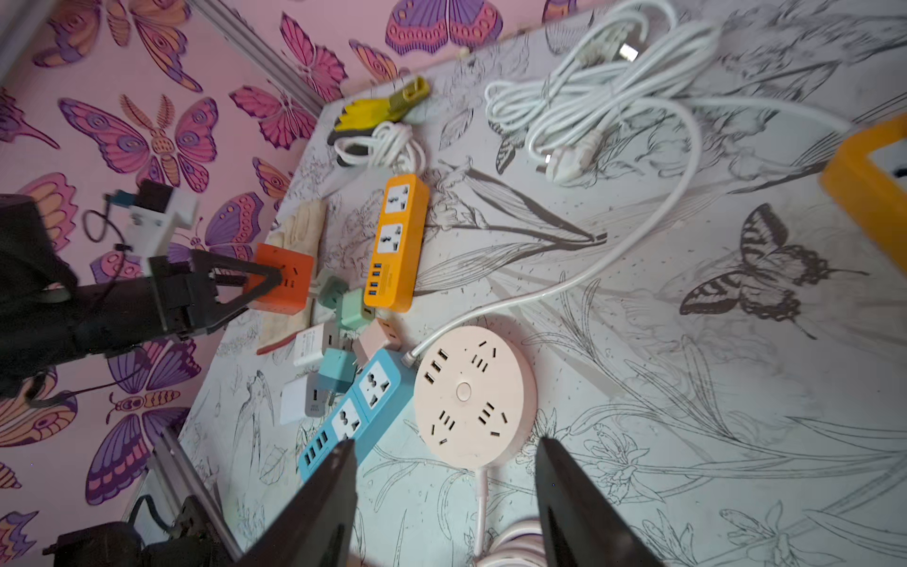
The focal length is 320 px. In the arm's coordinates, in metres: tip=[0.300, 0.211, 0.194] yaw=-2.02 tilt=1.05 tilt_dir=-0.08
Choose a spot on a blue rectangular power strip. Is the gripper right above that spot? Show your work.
Blue rectangular power strip: at (357, 407)
Where the gripper would land: (583, 459)
Error right in the image ≈ -0.211 m
Error up in the image ≈ 0.042 m
Image right, in the arm's axes = (cos(yaw), sin(yaw)) = (cos(-2.02), sin(-2.02)) = (-0.434, -0.901)
Image up, in the arm's axes = (-sin(yaw), cos(yaw)) = (0.901, -0.434)
Move = error right × image right + error up × image up = -0.211 × (-0.434, -0.901) + 0.042 × (0.901, -0.434) = (0.129, 0.172) m
New position = tip + move = (0.300, 0.211) + (0.129, 0.172) = (0.429, 0.383) m
Distance to move = √(0.129² + 0.172²) = 0.215 m
Lined up (within 0.02 m)? 0.215 ≥ 0.02, so no
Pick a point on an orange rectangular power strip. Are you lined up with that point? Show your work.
Orange rectangular power strip: at (397, 239)
Where the gripper would land: (583, 459)
Error right in the image ≈ -0.162 m
Error up in the image ≈ 0.213 m
Image right, in the arm's axes = (cos(yaw), sin(yaw)) = (cos(-2.02), sin(-2.02)) = (-0.434, -0.901)
Image up, in the arm's axes = (-sin(yaw), cos(yaw)) = (0.901, -0.434)
Move = error right × image right + error up × image up = -0.162 × (-0.434, -0.901) + 0.213 × (0.901, -0.434) = (0.262, 0.054) m
New position = tip + move = (0.300, 0.211) + (0.262, 0.054) = (0.562, 0.265) m
Distance to move = √(0.262² + 0.054²) = 0.268 m
Lined up (within 0.02 m)? 0.268 ≥ 0.02, so no
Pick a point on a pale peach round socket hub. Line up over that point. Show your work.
Pale peach round socket hub: at (473, 398)
Where the gripper would land: (583, 459)
Error right in the image ≈ -0.075 m
Error up in the image ≈ 0.042 m
Image right, in the arm's axes = (cos(yaw), sin(yaw)) = (cos(-2.02), sin(-2.02)) = (-0.434, -0.901)
Image up, in the arm's axes = (-sin(yaw), cos(yaw)) = (0.901, -0.434)
Move = error right × image right + error up × image up = -0.075 × (-0.434, -0.901) + 0.042 × (0.901, -0.434) = (0.070, 0.049) m
New position = tip + move = (0.300, 0.211) + (0.070, 0.049) = (0.370, 0.260) m
Distance to move = √(0.070² + 0.049²) = 0.085 m
Already lined up (within 0.02 m)? 0.085 ≥ 0.02, so no
